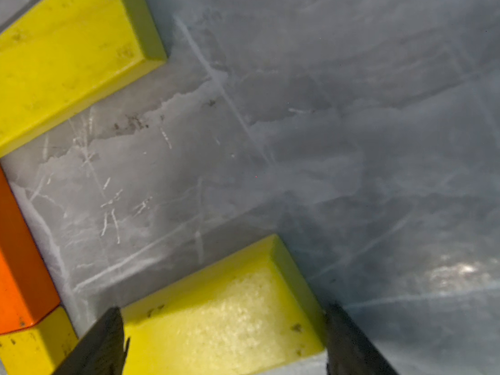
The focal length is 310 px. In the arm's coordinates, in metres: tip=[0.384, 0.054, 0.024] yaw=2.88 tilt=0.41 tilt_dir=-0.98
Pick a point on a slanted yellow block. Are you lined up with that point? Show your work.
Slanted yellow block: pixel (32, 350)
Spot straight below the gripper: (226, 325)
Offset right in the image ≈ -0.082 m
Offset up in the image ≈ -0.030 m
Image right, in the arm's axes = (cos(yaw), sin(yaw)) = (cos(2.88), sin(2.88)) = (-0.966, 0.259)
Image up, in the arm's axes = (-sin(yaw), cos(yaw)) = (-0.259, -0.966)
Move = offset right · image right + offset up · image up = -0.082 · (-0.966, 0.259) + (-0.030) · (-0.259, -0.966) = (0.087, 0.008) m
New position = tip + move = (0.384, 0.054) + (0.087, 0.008) = (0.471, 0.062) m
Length of the move = √(0.087² + 0.008²) = 0.087 m
Lined up (within 0.02 m)? 0.087 ≥ 0.02, so no
